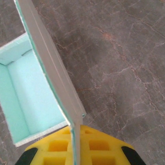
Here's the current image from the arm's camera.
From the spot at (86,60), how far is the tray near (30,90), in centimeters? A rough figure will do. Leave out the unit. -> 11
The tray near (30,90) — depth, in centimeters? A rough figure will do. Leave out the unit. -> 23
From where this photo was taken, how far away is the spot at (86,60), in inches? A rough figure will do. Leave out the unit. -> 9
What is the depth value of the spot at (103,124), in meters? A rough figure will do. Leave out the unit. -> 0.20
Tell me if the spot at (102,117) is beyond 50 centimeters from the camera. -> no
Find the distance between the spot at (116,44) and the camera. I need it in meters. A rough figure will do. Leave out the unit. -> 0.22
